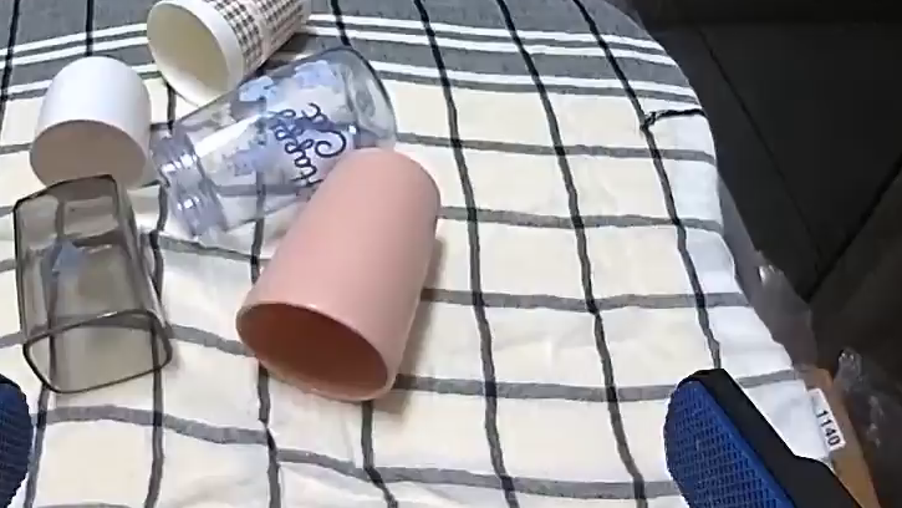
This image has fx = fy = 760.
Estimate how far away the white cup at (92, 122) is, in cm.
42.0
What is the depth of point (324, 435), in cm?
33.4
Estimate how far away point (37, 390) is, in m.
0.35
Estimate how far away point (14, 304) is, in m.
0.38
